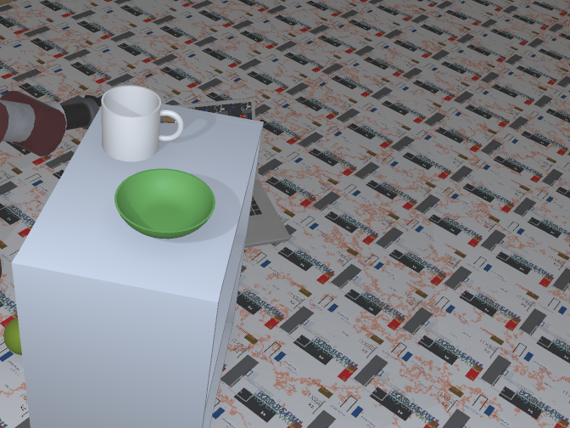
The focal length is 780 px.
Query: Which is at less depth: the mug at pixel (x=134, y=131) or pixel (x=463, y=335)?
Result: mug at pixel (x=134, y=131)
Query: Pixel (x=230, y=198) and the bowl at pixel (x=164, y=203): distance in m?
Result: 0.1
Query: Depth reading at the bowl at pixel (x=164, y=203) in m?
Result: 1.1
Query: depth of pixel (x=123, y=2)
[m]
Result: 2.7
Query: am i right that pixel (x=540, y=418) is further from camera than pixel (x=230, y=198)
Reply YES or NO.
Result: YES
